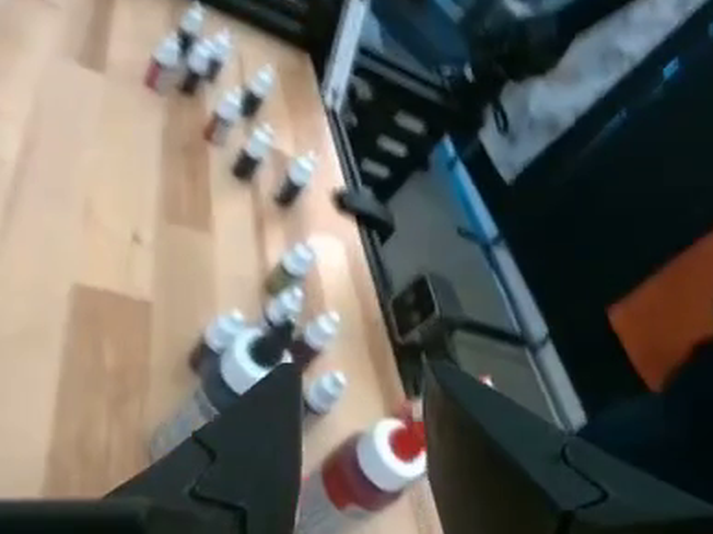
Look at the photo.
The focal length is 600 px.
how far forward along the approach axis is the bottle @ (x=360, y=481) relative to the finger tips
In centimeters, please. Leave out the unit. 11.6
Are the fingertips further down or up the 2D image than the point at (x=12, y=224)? down
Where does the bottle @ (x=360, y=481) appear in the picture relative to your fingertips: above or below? below
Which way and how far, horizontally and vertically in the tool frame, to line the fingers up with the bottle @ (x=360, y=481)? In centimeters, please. right: 0.9, down: 11.1
